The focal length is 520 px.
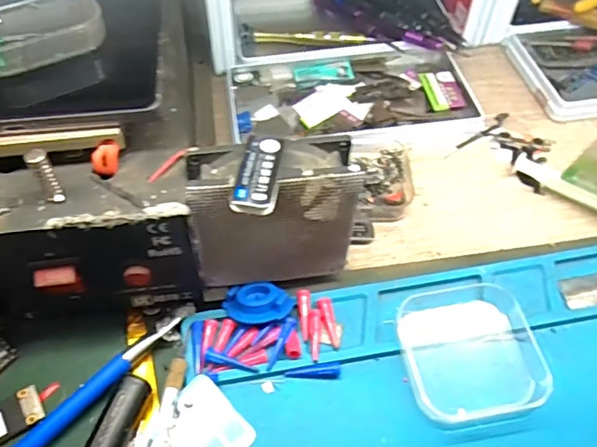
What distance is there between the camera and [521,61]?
41.5 cm

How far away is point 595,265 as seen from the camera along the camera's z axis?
30.4 cm

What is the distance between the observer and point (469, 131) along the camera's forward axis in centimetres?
37.8

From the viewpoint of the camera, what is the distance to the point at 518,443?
24.6cm

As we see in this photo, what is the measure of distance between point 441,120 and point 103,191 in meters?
0.253

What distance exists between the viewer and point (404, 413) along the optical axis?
0.253 metres

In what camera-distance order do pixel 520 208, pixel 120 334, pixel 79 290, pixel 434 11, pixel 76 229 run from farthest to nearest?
pixel 434 11 → pixel 520 208 → pixel 120 334 → pixel 79 290 → pixel 76 229

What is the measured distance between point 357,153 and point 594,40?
0.232 meters

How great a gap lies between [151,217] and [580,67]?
14.45 inches

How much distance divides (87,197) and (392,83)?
10.31 inches

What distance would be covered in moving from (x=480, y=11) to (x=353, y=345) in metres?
0.289

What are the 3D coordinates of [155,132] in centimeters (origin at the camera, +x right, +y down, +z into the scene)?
(-7.1, -4.5, 25.2)

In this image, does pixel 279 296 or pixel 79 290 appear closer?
pixel 79 290

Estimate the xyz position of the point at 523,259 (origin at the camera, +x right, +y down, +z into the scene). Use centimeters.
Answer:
(12.8, 2.1, 30.5)

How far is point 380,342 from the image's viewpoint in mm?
272

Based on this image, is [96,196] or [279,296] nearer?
[96,196]

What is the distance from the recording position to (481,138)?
374 mm

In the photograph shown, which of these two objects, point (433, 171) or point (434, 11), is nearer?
point (433, 171)

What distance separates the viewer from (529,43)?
43.9 cm

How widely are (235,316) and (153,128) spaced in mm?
106

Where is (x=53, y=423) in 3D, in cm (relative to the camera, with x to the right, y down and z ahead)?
(-11.9, 9.7, 24.2)

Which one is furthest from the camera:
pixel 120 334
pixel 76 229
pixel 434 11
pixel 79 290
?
pixel 434 11

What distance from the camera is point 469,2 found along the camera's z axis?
0.407 m
